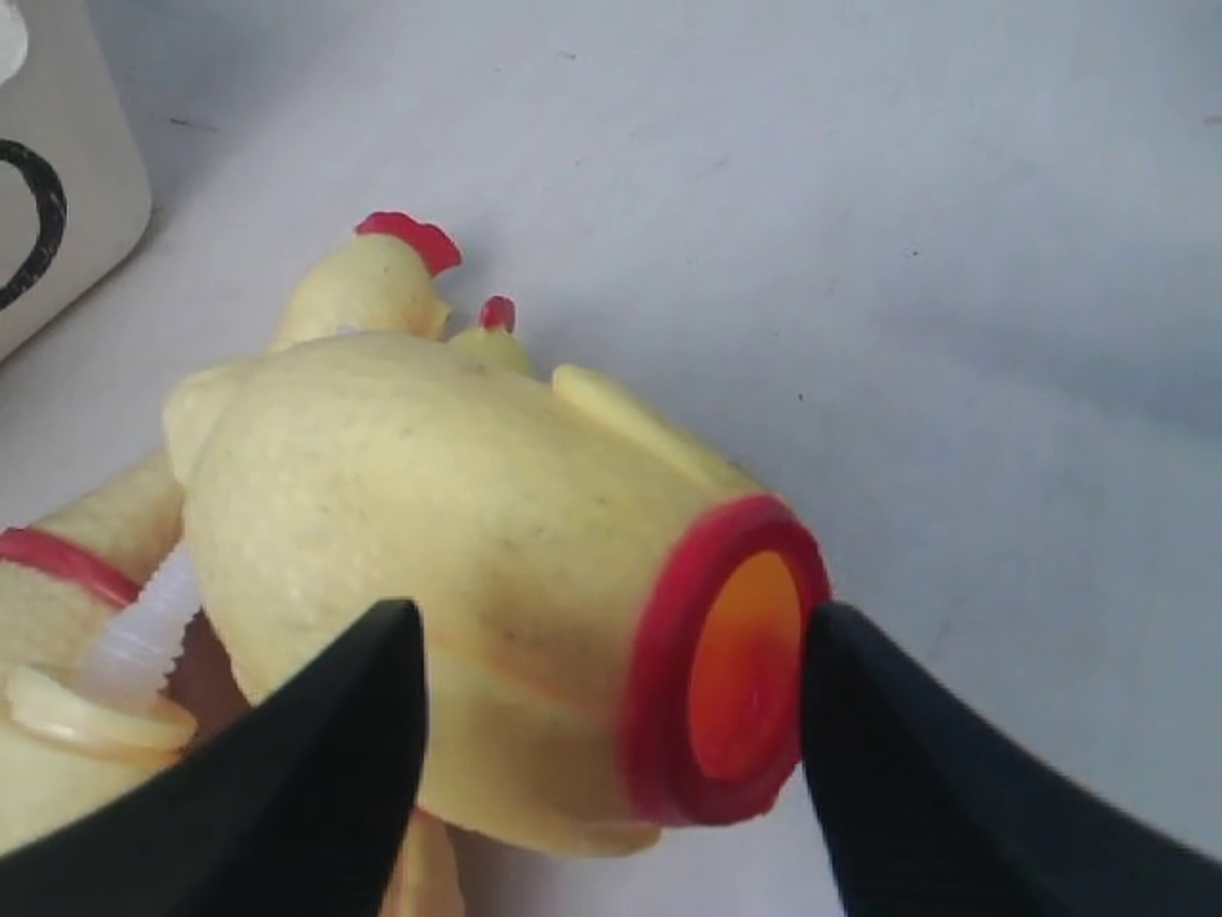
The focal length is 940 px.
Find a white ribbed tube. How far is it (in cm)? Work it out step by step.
Location: (134, 654)
Endpoints: (121, 613), (182, 645)
Size in the image = √((182 − 121)² + (645 − 613)²) = 69 px
True size ≈ 1.5 cm
Depth = focal length × true size / size in the image = 940 × 1.5 / 69 = 20.4 cm
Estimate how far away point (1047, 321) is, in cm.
37.5
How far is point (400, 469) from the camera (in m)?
0.161
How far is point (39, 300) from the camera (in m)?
0.342
